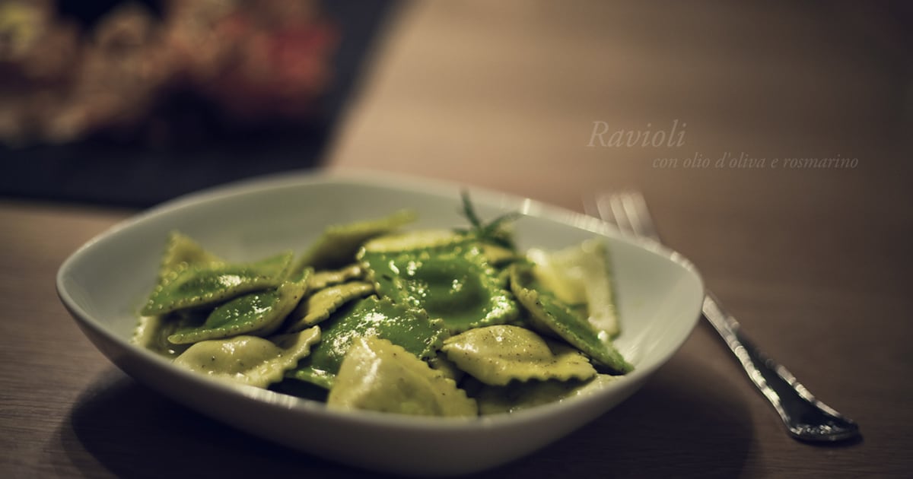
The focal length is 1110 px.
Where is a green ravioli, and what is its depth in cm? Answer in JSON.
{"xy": [369, 327], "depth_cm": 34.9}
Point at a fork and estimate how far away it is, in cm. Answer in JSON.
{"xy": [729, 328], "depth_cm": 41.9}
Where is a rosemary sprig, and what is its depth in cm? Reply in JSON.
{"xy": [490, 227], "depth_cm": 40.3}
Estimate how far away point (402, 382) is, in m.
0.318
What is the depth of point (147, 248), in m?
0.408
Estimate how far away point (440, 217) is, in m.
0.465
